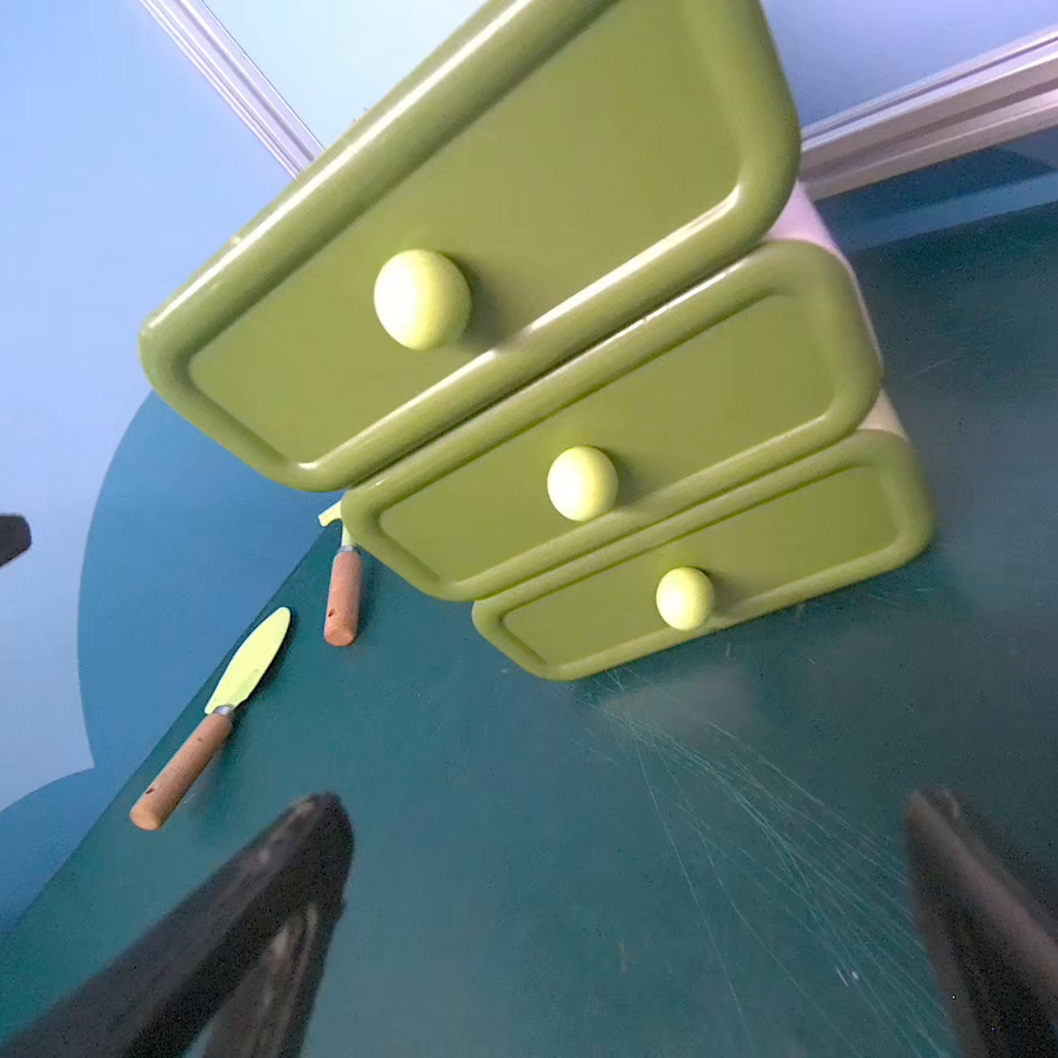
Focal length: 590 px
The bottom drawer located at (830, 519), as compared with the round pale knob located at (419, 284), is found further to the right in the image.
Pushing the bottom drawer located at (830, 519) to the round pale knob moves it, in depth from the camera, closer
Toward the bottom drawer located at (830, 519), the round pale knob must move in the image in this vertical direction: down.
